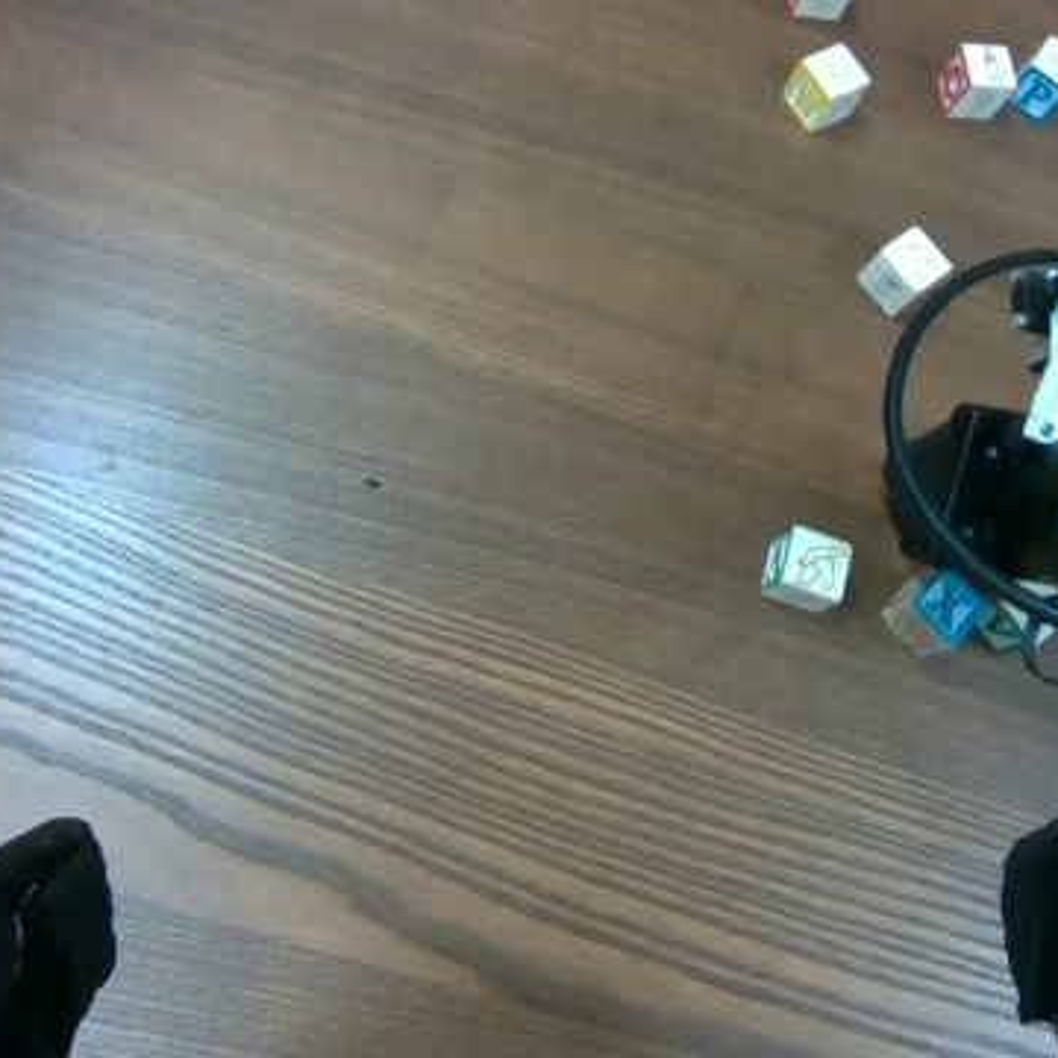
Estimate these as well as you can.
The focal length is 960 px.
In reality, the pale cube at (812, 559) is 3.7cm wide.
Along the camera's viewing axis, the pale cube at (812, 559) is 44.1cm out.
